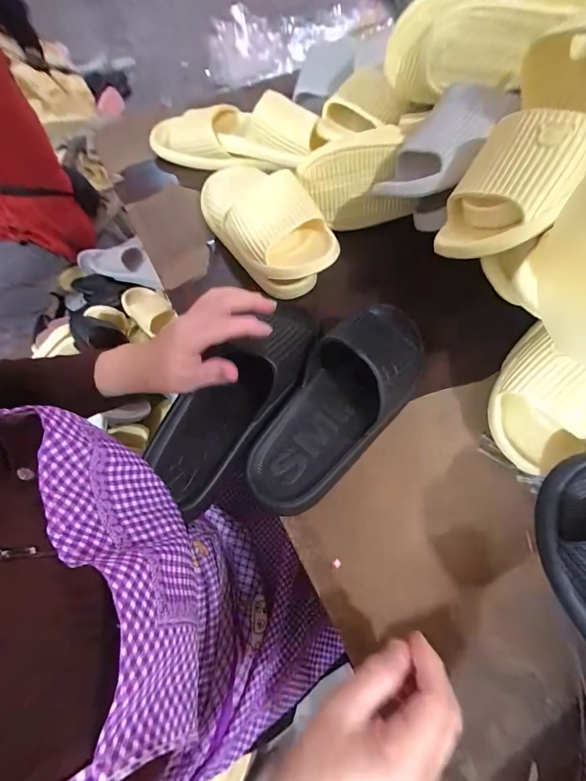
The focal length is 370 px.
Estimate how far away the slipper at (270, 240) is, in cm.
47.4
